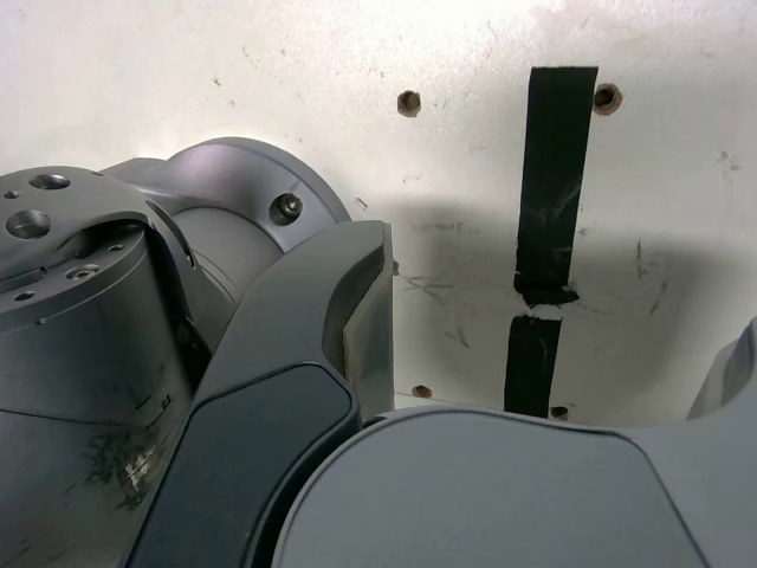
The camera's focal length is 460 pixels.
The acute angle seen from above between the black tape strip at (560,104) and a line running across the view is 83 degrees.
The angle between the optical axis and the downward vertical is 35 degrees.
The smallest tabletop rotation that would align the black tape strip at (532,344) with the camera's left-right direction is 86 degrees.
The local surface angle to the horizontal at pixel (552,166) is 0 degrees.
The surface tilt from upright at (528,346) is 90 degrees.
